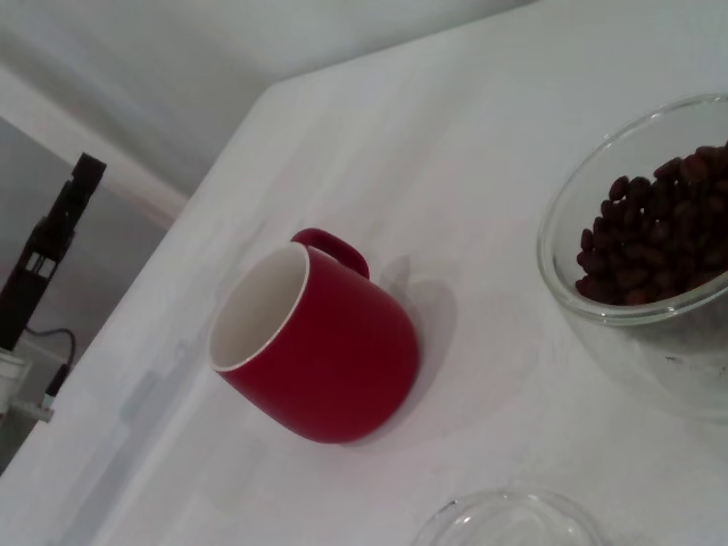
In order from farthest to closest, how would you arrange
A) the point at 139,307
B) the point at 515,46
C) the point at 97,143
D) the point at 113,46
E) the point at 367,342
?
the point at 97,143
the point at 113,46
the point at 139,307
the point at 515,46
the point at 367,342

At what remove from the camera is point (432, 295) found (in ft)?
1.273

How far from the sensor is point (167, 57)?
977 millimetres

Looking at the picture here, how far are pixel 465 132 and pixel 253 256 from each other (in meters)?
0.227

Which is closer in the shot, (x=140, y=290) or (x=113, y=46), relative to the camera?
(x=140, y=290)

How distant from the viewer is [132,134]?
1.370 m

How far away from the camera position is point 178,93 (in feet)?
3.535

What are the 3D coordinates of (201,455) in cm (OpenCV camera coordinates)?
(-11.5, 12.3, 47.0)

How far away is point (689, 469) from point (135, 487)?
406 mm

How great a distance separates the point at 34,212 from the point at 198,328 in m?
1.080

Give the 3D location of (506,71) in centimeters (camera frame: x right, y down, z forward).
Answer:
(9.0, -13.6, 46.4)

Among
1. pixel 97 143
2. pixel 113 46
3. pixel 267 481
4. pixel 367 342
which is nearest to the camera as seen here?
pixel 367 342

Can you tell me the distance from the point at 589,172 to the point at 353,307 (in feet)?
0.442

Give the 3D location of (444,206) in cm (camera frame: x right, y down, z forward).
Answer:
(4.5, -4.2, 42.8)

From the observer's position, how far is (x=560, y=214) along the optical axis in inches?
9.72

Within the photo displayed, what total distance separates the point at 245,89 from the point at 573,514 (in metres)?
0.797

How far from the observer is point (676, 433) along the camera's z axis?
0.818 ft

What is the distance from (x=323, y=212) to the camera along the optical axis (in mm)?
544

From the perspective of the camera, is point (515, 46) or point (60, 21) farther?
point (60, 21)

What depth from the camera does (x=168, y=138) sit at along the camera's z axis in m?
1.277

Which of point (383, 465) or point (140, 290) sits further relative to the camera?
point (140, 290)

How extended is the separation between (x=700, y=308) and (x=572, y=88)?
24.8 cm

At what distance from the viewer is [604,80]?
38.5cm
